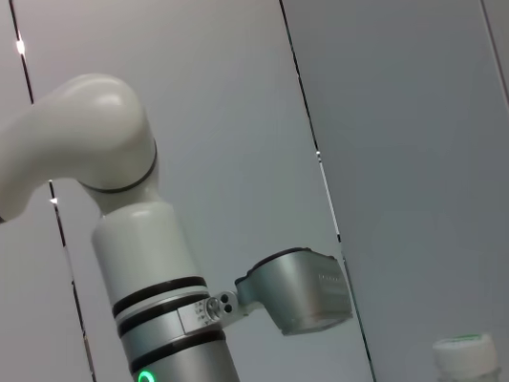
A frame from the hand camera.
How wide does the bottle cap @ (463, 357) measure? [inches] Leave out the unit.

0.9

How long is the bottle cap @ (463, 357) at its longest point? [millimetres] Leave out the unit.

32

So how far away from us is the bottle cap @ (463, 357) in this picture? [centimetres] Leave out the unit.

30.3

